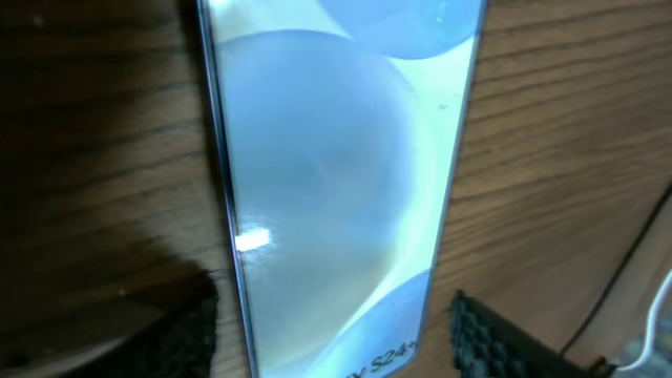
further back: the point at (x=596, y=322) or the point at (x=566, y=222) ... the point at (x=596, y=322)
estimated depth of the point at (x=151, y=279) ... 8.3 cm
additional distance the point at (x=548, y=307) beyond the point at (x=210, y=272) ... 16.5 cm
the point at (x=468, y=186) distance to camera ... 13.6 cm
